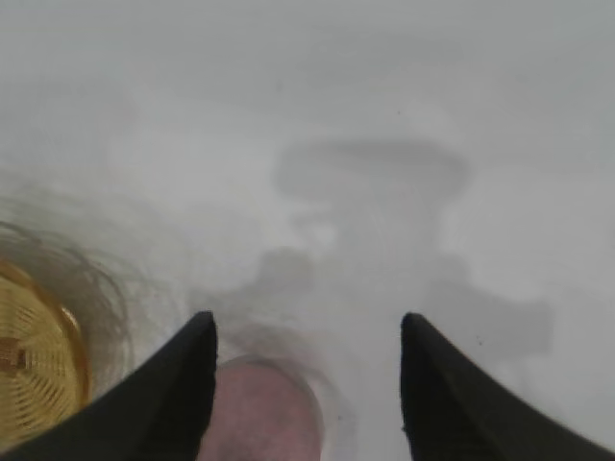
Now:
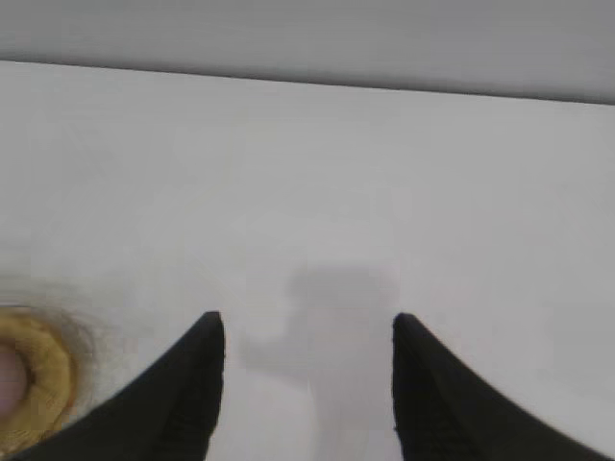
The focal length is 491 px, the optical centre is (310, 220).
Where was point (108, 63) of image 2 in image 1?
out of view
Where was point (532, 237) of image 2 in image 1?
out of view
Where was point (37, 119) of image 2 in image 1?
out of view
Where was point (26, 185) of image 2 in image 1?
out of view
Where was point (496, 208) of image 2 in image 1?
out of view
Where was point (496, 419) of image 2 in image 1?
on the gripper
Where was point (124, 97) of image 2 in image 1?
out of view
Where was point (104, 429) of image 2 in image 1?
on the gripper
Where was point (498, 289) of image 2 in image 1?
out of view
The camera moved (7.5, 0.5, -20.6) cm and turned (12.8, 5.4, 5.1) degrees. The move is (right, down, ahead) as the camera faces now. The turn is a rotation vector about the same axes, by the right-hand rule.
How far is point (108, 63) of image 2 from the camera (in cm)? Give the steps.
Same point in image 1: out of view, so can't triangulate
Depth ~ 53.6 cm
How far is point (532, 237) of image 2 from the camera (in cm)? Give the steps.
Same point in image 1: out of view, so can't triangulate
Depth ~ 45.1 cm
